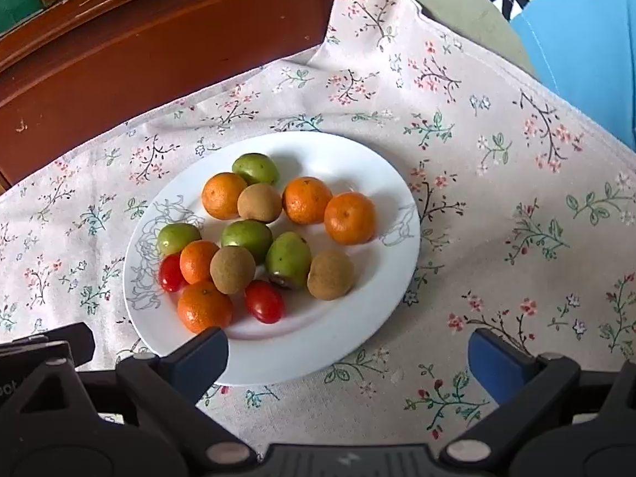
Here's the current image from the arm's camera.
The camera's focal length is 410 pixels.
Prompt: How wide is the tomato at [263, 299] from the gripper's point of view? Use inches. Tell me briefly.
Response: Something like 1.1 inches.

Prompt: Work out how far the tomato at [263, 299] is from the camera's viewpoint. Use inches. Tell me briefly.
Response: Roughly 9.0 inches from the viewpoint.

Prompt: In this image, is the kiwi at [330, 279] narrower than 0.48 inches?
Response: No

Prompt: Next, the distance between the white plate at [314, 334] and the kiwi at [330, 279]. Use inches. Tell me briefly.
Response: Close to 1.3 inches.

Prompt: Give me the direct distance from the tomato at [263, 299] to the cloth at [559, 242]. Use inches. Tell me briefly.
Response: Around 7.5 inches.

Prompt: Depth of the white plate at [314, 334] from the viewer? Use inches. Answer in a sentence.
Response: The camera is 8.8 inches from the white plate at [314, 334].

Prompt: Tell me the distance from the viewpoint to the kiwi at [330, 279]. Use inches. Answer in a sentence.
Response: It's roughly 9.1 inches from the lens.

